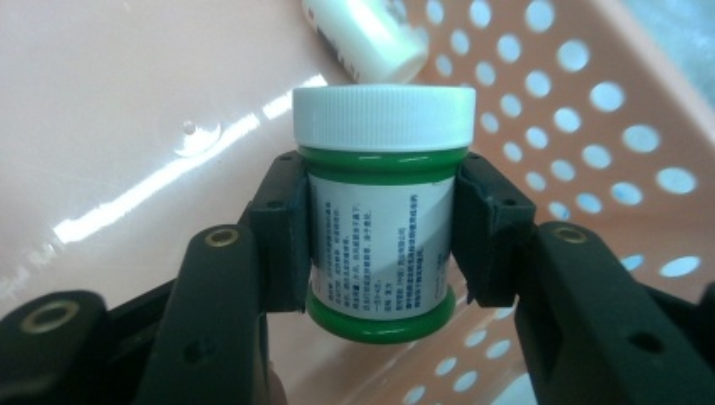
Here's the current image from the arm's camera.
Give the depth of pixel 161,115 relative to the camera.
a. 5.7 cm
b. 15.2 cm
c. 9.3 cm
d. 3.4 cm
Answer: b
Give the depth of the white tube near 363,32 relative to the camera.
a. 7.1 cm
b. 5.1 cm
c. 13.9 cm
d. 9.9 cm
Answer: c
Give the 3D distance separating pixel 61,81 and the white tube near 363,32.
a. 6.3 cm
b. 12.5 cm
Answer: b
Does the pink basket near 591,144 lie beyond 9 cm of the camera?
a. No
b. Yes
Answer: b
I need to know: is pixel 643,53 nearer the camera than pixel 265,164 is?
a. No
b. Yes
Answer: b
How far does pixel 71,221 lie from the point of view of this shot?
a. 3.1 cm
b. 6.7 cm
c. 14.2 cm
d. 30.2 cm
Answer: c
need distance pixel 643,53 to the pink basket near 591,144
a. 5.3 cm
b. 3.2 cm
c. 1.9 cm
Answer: b
